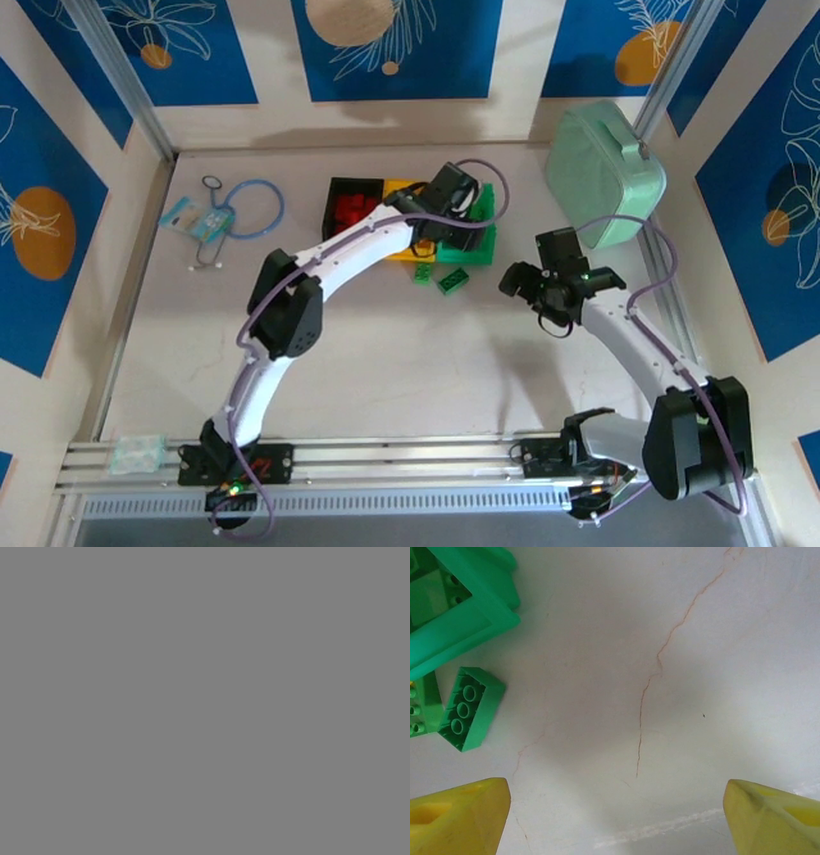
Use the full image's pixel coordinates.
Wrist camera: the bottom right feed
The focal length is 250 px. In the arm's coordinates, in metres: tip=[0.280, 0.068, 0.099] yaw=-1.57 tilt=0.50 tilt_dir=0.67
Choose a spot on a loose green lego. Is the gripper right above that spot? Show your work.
Loose green lego: at (469, 708)
Spot straight below the gripper: (656, 740)
Gap right in the picture ≈ -0.145 m
Gap up in the picture ≈ 0.019 m
Picture right, in the arm's axes = (cos(yaw), sin(yaw)) = (cos(-1.57), sin(-1.57)) = (0.001, -1.000)
Picture up, in the arm's axes = (-sin(yaw), cos(yaw)) = (1.000, 0.001)
Move = gap right · picture right + gap up · picture up = -0.145 · (0.001, -1.000) + 0.019 · (1.000, 0.001) = (0.019, 0.145) m
Target = tip + move = (0.280, 0.068) + (0.019, 0.145) = (0.299, 0.213) m
Length of the move = √(0.019² + 0.145²) = 0.146 m
Lined up (within 0.02 m)? 0.146 ≥ 0.02, so no
